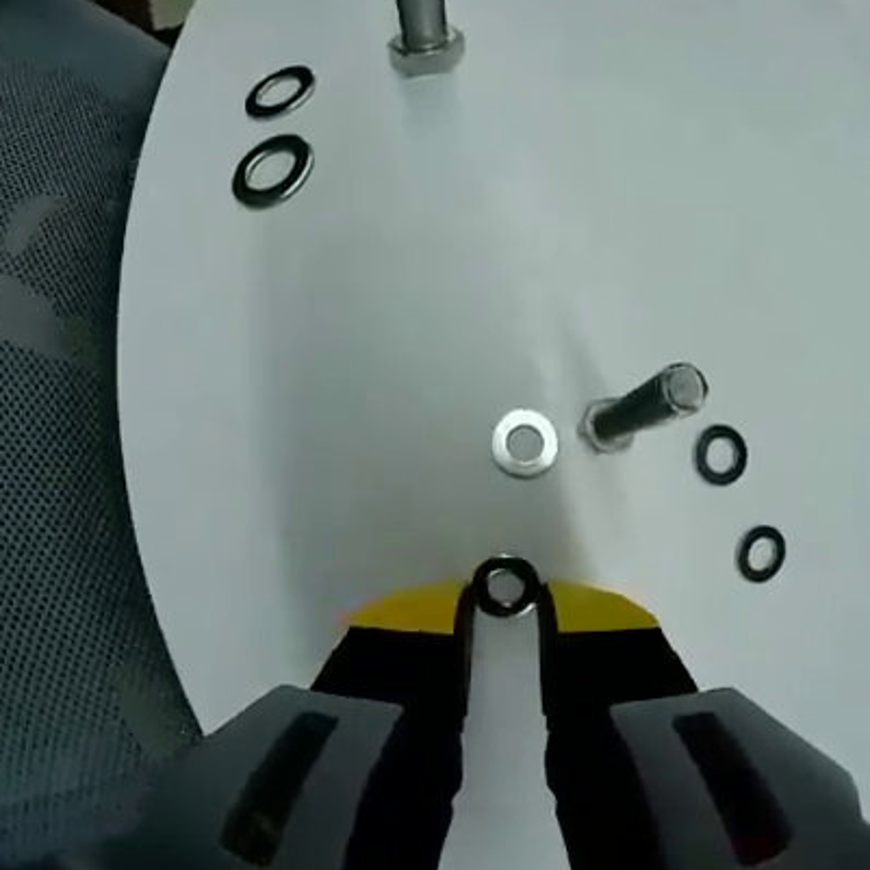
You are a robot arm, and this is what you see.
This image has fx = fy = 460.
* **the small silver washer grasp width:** 1.9 centimetres
